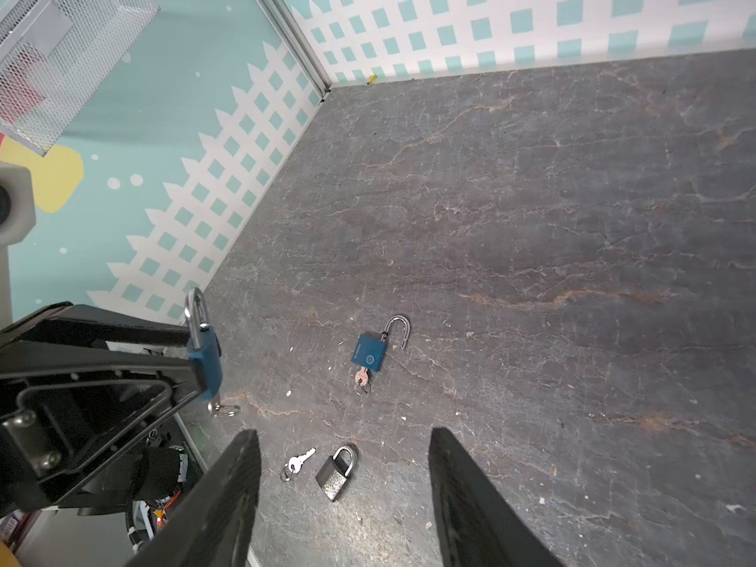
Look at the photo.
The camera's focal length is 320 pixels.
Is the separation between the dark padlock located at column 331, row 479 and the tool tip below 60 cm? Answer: Yep
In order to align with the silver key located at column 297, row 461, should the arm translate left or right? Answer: Left
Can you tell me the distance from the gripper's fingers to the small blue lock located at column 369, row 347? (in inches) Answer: 11.9 in
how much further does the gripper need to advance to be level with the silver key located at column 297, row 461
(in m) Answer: 0.190 m
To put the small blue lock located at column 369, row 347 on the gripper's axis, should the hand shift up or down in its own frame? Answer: Down
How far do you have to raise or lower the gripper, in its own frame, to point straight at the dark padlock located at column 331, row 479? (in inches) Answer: 10.3 in down
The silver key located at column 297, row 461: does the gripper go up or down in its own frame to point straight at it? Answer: Down
